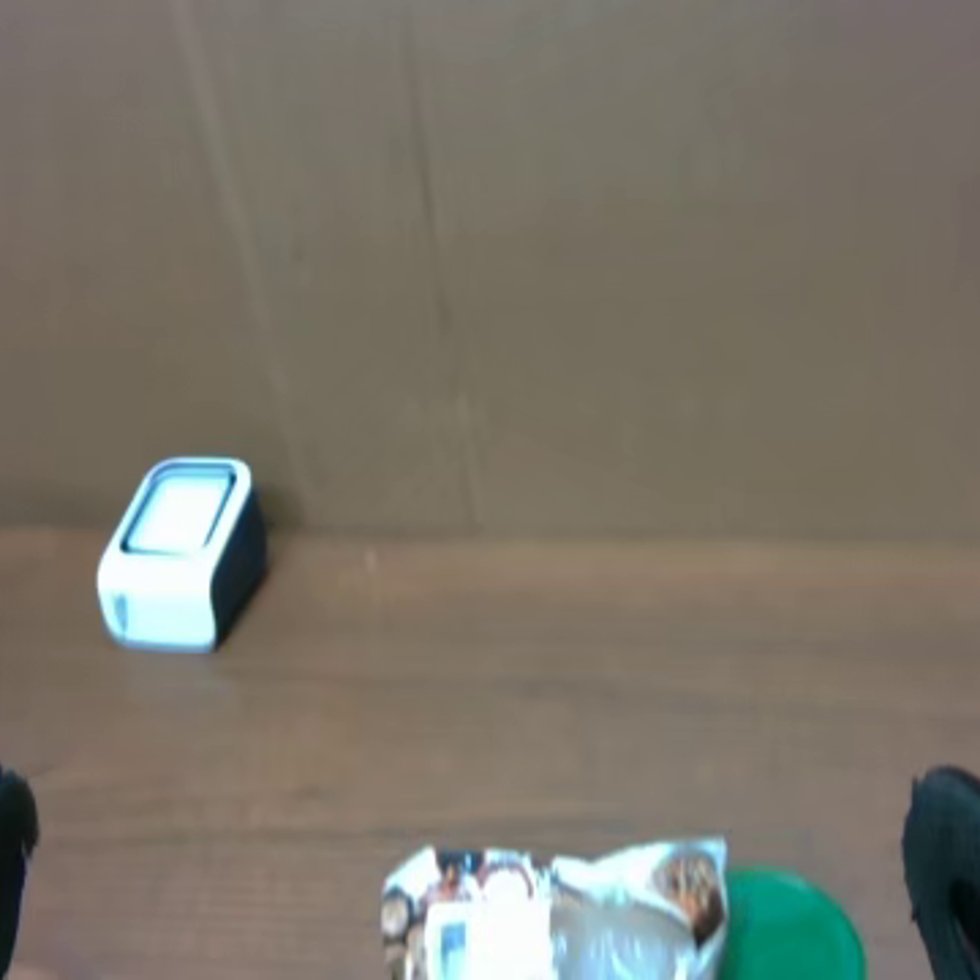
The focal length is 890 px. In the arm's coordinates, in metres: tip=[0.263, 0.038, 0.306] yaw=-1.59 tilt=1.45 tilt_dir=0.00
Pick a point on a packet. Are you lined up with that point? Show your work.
Packet: at (488, 913)
Where the gripper would land if lowered straight down: below the image
Error right in the image ≈ -0.025 m
Error up in the image ≈ 0.132 m
Image right, in the arm's axes = (cos(yaw), sin(yaw)) = (cos(-1.59), sin(-1.59)) = (-0.019, -1.000)
Image up, in the arm's axes = (-sin(yaw), cos(yaw)) = (1.000, -0.019)
Move = error right × image right + error up × image up = -0.025 × (-0.019, -1.000) + 0.132 × (1.000, -0.019) = (0.132, 0.022) m
Goal = tip + move = (0.263, 0.038) + (0.132, 0.022) = (0.395, 0.060) m
Distance to move = √(0.132² + 0.022²) = 0.134 m
Lined up (within 0.02 m)? 0.134 ≥ 0.02, so no
